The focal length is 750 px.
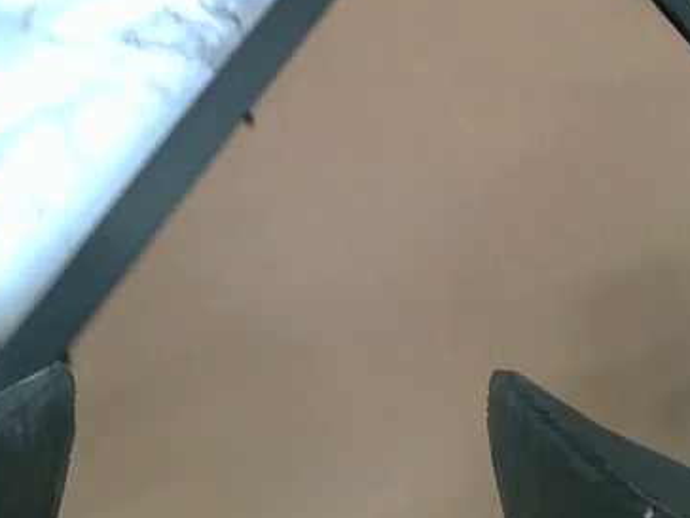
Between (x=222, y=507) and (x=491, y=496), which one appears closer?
(x=222, y=507)

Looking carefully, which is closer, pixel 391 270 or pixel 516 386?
pixel 516 386

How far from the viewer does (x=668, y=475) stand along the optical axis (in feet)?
0.30

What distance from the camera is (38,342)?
263mm

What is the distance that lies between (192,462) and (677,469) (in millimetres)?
220

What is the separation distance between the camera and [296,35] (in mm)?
312

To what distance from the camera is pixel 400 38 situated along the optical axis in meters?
0.34

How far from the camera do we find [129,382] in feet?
0.90

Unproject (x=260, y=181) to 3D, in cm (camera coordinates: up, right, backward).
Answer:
(3.1, -3.4, -30.3)

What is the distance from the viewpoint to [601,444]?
10.2 centimetres

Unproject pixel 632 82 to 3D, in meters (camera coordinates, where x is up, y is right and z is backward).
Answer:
(0.090, 0.147, -0.389)

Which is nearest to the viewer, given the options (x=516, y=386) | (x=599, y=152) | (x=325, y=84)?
(x=516, y=386)

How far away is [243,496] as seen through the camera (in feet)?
0.95

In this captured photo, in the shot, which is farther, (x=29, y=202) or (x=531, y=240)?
(x=531, y=240)

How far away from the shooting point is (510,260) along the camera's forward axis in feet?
1.16

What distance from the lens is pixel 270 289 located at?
11.86 inches

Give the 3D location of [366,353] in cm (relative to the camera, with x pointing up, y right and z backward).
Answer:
(-4.1, 0.9, -31.8)

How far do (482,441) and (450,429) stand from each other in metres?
0.02

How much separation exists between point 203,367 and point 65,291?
60 mm

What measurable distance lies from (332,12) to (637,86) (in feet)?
0.56

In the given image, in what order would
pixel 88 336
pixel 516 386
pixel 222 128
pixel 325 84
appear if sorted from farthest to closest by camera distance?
1. pixel 325 84
2. pixel 222 128
3. pixel 88 336
4. pixel 516 386

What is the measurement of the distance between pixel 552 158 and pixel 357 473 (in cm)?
17.7

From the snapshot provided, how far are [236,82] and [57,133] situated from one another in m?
0.07
